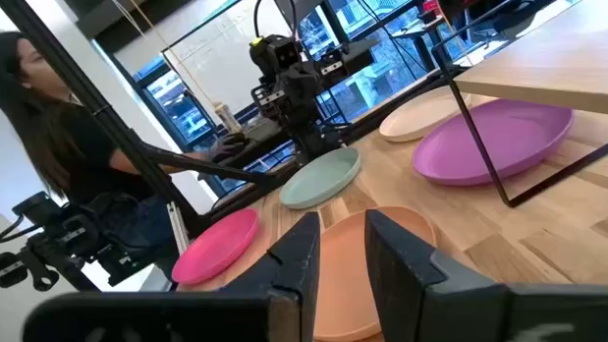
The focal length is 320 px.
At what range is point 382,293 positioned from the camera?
83 millimetres

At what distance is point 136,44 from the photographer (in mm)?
2740

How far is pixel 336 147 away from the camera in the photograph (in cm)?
75.7

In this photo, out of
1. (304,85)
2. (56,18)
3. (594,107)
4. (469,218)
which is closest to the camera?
(594,107)

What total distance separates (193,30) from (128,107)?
0.84 meters

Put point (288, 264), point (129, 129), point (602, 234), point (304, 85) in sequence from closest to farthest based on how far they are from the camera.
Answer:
1. point (288, 264)
2. point (602, 234)
3. point (304, 85)
4. point (129, 129)

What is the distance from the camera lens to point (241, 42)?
2760 mm

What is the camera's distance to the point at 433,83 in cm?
74.7

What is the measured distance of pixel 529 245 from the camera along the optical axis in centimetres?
27.4

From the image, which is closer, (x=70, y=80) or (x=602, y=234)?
(x=602, y=234)

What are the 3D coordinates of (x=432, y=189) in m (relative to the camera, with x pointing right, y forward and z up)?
(0.172, 0.422, -0.024)

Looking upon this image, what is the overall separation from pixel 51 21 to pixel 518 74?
3.06 m

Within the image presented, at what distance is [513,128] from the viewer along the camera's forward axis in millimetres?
432

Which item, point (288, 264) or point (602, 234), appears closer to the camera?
point (288, 264)

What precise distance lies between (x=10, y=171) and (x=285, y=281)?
211.5 centimetres

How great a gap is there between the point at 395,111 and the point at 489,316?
720 millimetres

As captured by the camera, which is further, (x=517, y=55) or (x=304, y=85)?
(x=304, y=85)

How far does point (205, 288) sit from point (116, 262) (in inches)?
15.01

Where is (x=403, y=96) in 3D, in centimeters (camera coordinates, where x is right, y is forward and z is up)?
(24.8, 78.9, 18.5)

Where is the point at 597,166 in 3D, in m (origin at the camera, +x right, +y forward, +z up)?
(0.288, 0.303, 0.004)

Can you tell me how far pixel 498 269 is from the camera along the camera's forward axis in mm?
272

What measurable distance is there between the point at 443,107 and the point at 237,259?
0.49 meters

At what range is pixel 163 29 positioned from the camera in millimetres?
2704
